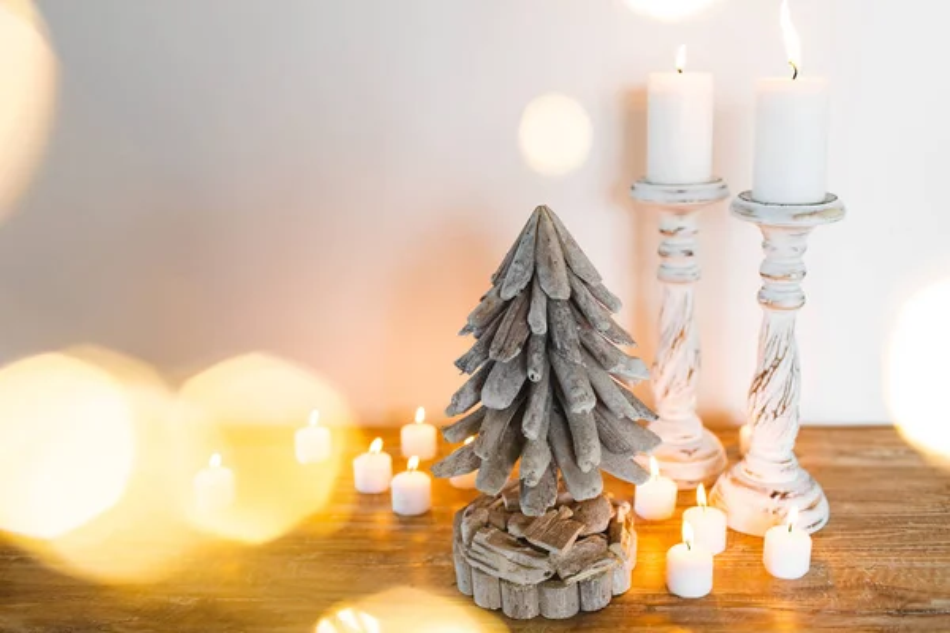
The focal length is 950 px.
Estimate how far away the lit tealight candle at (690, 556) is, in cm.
96.1
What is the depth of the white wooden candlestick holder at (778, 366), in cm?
109.6
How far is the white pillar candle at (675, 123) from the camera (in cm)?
113.4
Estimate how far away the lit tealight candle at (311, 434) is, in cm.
129.6
